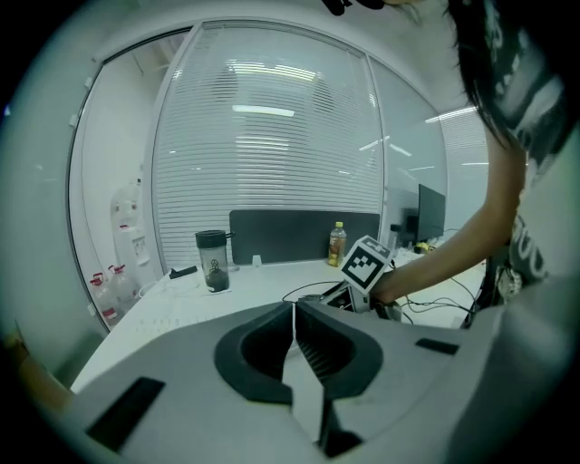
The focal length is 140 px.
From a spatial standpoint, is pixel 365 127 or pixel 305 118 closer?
pixel 305 118

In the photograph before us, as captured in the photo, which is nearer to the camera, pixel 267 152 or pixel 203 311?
pixel 203 311

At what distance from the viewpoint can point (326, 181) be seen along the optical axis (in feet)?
2.12

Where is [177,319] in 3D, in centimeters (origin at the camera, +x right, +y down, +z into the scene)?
(-29.0, 22.1, 24.9)

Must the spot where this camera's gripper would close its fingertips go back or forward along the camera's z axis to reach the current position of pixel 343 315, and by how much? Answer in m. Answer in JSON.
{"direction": "back", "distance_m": 0.032}

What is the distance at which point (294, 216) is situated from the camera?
601 millimetres

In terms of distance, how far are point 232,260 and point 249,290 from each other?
0.668 ft

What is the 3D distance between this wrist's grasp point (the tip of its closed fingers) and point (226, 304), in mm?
345

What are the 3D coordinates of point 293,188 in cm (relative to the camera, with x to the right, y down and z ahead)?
(0.6, -20.5, 61.0)

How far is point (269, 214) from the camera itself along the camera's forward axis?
571 mm

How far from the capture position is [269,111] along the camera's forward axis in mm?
514

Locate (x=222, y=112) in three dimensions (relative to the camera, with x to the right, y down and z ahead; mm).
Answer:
(-314, -543, 459)

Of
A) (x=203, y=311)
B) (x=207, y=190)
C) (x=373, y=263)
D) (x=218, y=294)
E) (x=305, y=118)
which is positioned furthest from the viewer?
(x=305, y=118)

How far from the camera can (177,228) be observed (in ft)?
1.64

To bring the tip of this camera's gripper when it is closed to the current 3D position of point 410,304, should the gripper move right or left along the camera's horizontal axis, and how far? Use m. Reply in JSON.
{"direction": "right", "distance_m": 0.368}

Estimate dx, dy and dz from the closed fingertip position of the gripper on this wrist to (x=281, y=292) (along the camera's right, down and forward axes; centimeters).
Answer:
(-4.2, 14.3, 31.6)

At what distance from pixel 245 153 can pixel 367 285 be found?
630mm

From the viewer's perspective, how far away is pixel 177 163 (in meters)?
0.45

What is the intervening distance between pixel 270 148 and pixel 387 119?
886 mm

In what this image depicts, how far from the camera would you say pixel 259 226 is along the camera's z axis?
0.57 metres

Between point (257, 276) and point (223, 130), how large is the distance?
0.64 m

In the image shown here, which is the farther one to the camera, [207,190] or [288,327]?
[207,190]

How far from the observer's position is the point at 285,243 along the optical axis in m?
0.61

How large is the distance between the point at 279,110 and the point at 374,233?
845 mm

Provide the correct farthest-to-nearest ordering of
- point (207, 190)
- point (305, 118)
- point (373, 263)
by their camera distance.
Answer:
point (305, 118) > point (207, 190) > point (373, 263)

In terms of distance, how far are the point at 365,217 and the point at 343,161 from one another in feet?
1.07

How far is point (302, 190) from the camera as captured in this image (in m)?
0.62
